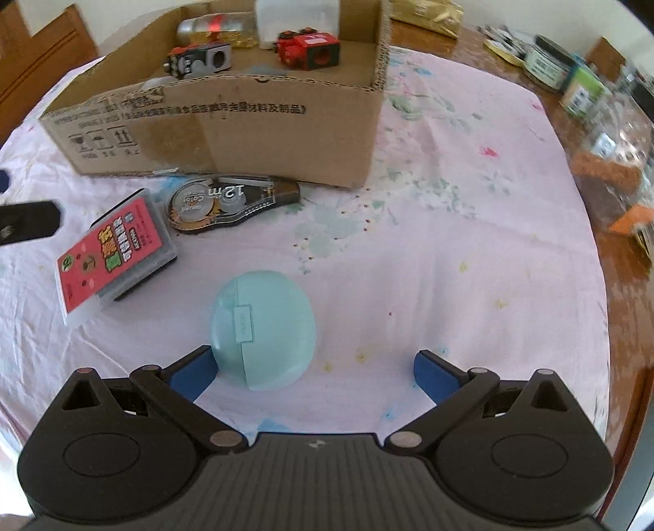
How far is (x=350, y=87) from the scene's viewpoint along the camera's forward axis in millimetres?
118

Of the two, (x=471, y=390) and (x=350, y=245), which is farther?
(x=350, y=245)

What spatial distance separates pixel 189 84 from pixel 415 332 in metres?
0.176

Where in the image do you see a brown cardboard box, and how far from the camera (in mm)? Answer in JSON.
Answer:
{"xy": [229, 135], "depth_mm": 153}

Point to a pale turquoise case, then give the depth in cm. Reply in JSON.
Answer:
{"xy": [264, 327], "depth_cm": 13.4}

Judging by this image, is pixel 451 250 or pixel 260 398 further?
pixel 451 250

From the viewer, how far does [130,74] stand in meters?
0.213

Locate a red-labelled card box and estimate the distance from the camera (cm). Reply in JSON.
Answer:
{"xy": [115, 253], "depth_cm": 15.0}

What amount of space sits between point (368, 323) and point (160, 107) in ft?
0.550

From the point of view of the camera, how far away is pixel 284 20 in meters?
0.220

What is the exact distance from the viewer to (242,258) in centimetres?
17.2

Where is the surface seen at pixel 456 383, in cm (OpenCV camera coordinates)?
(4.8, 3.5, 9.3)

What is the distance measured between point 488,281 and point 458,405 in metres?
0.126

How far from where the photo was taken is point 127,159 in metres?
0.179

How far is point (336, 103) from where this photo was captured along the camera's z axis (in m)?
0.127

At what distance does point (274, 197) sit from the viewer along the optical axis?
0.584 ft

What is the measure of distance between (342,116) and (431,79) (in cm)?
21.5

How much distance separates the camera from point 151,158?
176 mm

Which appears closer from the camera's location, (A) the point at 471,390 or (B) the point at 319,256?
(A) the point at 471,390

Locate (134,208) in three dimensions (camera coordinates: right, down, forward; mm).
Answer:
(-112, -44, 161)
